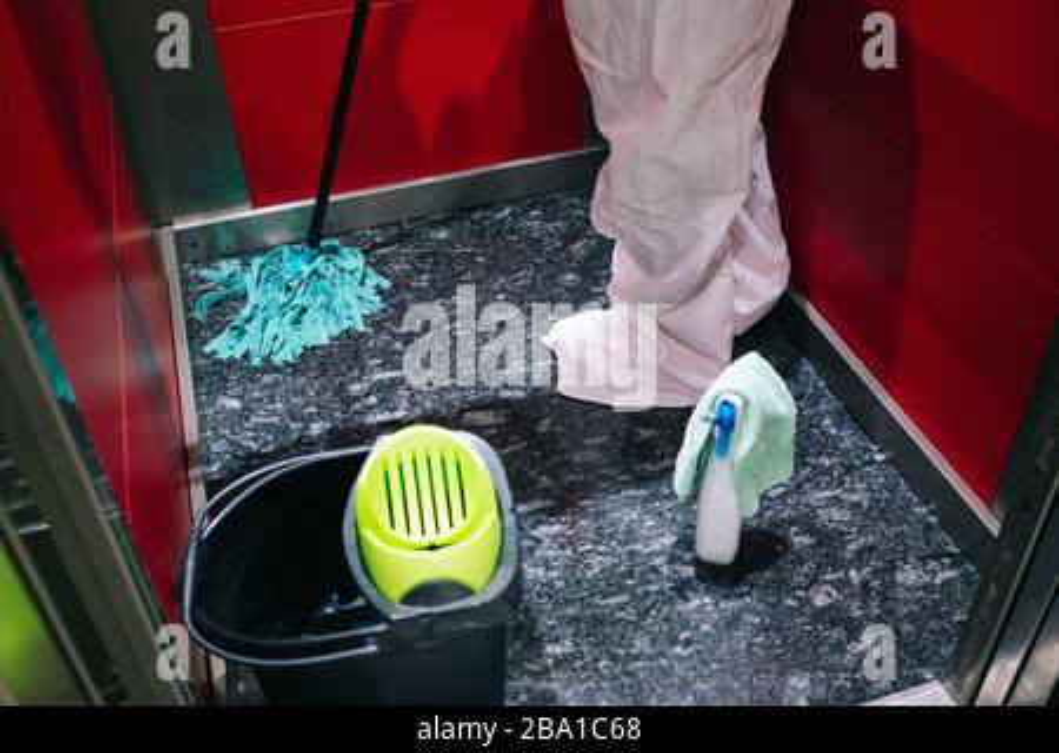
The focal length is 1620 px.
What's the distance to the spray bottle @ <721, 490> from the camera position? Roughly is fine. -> 191 cm
